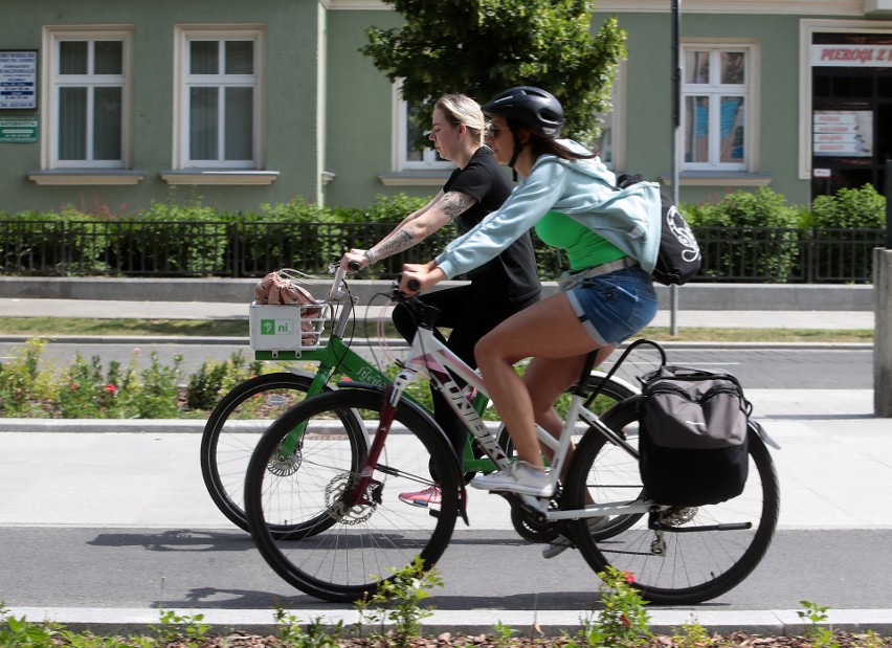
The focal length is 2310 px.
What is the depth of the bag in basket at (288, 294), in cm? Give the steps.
Endpoints: (256, 284), (317, 340)
True span ≈ 33.8 cm
Span in pixels = √((317 − 256)² + (340 − 284)²) = 83 px
Depth = focal length × true span ÷ span in pixels = 2310 × 33.8 ÷ 83 = 940.7 cm
